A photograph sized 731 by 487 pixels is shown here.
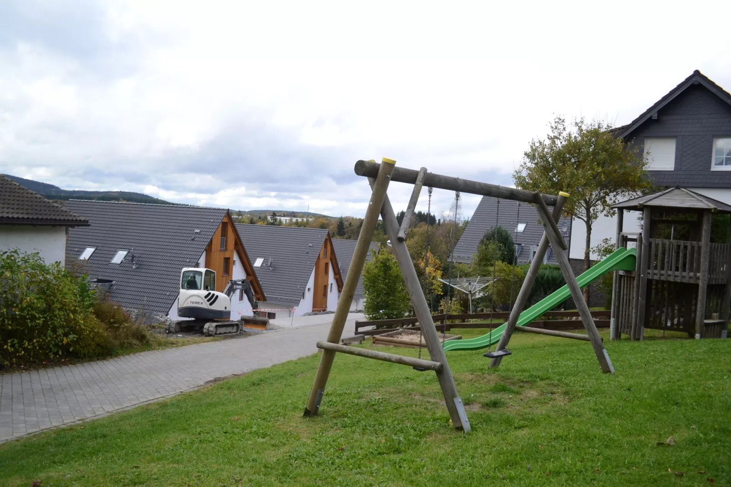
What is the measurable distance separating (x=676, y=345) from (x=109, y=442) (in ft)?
33.8

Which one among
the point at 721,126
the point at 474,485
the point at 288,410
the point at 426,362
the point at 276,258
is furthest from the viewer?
the point at 276,258

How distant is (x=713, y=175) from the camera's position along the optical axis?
21.7m

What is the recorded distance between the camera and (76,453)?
20.7 ft

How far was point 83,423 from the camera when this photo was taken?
842cm

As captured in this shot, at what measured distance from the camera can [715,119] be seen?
858 inches

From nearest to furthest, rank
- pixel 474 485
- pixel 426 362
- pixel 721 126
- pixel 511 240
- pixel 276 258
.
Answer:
pixel 474 485
pixel 426 362
pixel 721 126
pixel 511 240
pixel 276 258

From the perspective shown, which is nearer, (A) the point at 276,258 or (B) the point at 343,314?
(B) the point at 343,314

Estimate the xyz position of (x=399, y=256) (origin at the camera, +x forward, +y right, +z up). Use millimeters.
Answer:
(6312, 369, -134)

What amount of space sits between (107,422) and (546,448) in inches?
241

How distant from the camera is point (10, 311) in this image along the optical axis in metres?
12.8

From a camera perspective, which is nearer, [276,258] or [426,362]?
[426,362]

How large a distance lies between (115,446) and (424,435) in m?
3.44

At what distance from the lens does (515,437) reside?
5.68 meters

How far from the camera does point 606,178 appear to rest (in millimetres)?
19828

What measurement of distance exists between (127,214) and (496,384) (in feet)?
99.8

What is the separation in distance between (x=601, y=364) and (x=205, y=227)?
24.9 meters

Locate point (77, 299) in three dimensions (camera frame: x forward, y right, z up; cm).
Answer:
(1432, -702, -136)

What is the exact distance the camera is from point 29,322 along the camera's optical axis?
12992mm

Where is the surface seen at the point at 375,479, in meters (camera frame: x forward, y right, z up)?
(4.86, 0.08, -1.95)

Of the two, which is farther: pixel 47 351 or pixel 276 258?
pixel 276 258

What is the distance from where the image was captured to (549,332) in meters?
9.53

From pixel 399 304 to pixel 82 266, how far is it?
1330cm
